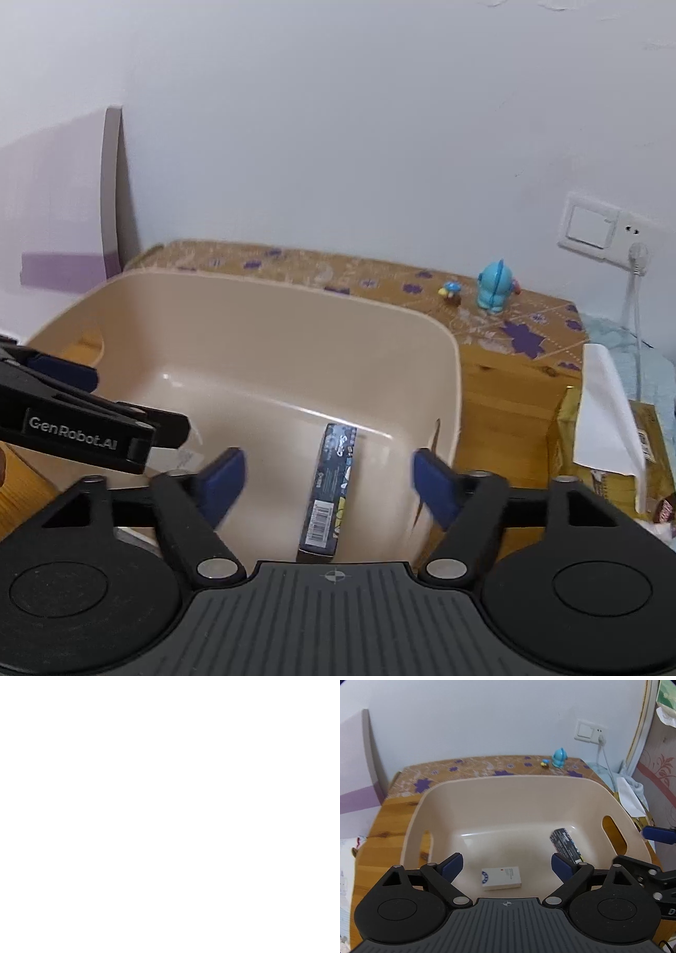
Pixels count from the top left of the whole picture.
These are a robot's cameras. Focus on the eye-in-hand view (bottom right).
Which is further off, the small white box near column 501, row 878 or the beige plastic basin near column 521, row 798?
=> It would be the beige plastic basin.
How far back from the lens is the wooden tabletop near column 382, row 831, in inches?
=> Looks like 11.4 in.
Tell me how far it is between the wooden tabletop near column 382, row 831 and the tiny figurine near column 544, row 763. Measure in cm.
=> About 51.8 cm apart.
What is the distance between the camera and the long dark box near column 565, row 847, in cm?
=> It's roughly 26.6 cm from the lens.
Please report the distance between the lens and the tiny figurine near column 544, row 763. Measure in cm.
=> Around 49.2 cm.
